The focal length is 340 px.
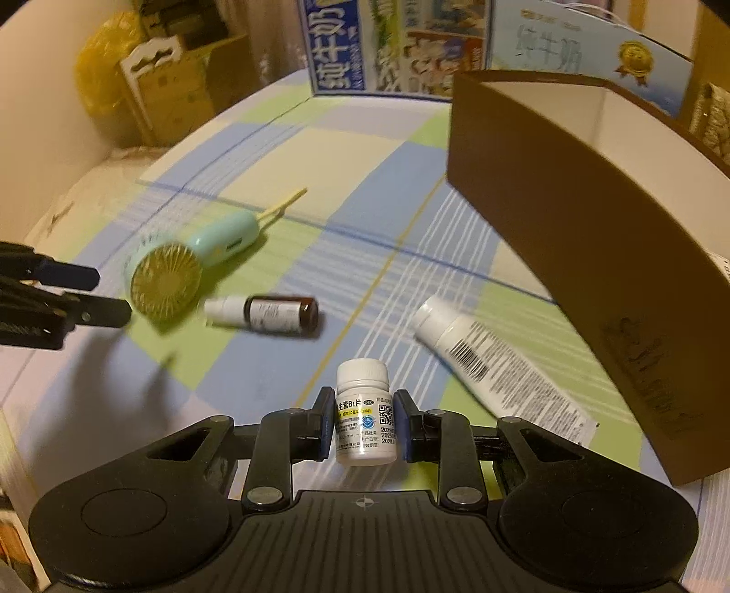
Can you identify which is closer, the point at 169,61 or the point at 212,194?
the point at 212,194

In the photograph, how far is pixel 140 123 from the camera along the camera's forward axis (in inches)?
39.61

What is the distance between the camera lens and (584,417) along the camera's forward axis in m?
0.172

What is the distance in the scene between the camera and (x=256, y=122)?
444 mm

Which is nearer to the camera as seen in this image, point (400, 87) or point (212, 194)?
point (212, 194)

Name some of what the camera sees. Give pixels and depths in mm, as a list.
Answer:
- brown open box (593, 255): 174 mm
- small white pill bottle (365, 418): 124 mm
- white tube (497, 372): 188 mm

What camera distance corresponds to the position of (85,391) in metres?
0.207

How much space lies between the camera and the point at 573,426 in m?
0.170

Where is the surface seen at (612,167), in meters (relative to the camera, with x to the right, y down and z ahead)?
(0.132, -0.079, 0.134)

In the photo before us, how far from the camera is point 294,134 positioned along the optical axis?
0.403 meters

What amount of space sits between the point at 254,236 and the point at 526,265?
0.226 meters

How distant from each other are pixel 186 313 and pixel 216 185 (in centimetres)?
18.6

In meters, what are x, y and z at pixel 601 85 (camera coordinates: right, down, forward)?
(0.283, -0.275, 0.261)

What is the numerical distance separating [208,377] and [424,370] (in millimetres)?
143

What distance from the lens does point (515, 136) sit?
19.7cm

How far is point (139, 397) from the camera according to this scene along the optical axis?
8.06 inches

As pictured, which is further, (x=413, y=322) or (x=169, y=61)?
(x=169, y=61)

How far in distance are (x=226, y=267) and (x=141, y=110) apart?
129.5 centimetres
